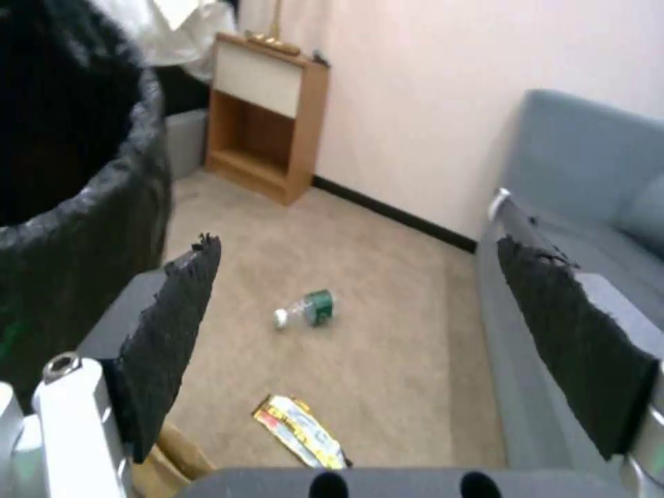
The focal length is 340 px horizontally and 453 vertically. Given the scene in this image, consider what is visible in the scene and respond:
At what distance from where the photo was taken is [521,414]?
2.089 ft

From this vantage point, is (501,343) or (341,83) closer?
(501,343)

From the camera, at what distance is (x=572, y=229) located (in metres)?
0.917

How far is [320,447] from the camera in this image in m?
0.602

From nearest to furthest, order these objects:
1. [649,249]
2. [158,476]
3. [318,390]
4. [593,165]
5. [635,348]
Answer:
[635,348], [158,476], [318,390], [649,249], [593,165]

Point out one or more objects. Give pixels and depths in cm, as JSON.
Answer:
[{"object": "yellow-silver snack wrapper", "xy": [299, 430], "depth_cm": 61.7}, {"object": "small green-labelled bottle", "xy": [308, 310], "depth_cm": 84.5}]

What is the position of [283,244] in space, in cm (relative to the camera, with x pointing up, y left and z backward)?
(1.4, 17.3, -117.2)

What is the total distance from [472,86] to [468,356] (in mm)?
906

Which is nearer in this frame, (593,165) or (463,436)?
(463,436)

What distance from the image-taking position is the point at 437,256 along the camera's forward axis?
1.439 metres

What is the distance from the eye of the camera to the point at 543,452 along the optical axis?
0.528 m

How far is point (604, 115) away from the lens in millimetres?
1200

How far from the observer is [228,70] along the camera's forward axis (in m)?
1.355

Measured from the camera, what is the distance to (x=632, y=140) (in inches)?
46.41

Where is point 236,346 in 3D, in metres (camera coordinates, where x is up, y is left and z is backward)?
(-0.162, 0.216, -0.750)

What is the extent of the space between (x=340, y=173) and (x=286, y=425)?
46.53 inches

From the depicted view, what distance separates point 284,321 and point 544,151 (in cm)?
110.2

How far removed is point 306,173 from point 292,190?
148 mm
